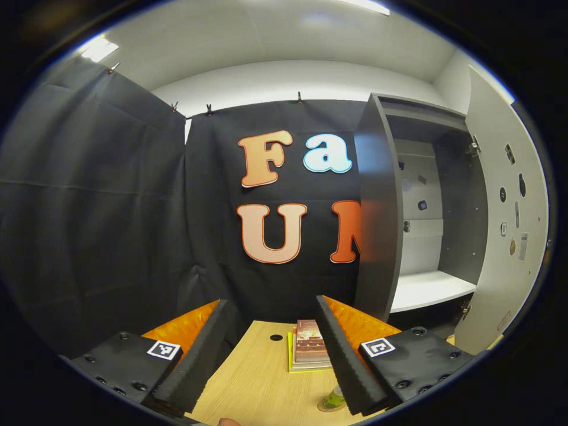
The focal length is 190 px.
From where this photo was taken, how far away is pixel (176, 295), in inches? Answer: approx. 27.6 in
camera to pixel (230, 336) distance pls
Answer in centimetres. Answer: approx. 90.9 cm
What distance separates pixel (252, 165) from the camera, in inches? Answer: approx. 35.9 in
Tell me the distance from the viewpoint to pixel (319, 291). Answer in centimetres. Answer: approx. 81.9 cm
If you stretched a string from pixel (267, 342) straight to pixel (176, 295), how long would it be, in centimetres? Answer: approx. 48.3 cm
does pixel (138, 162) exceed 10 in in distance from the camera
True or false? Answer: true
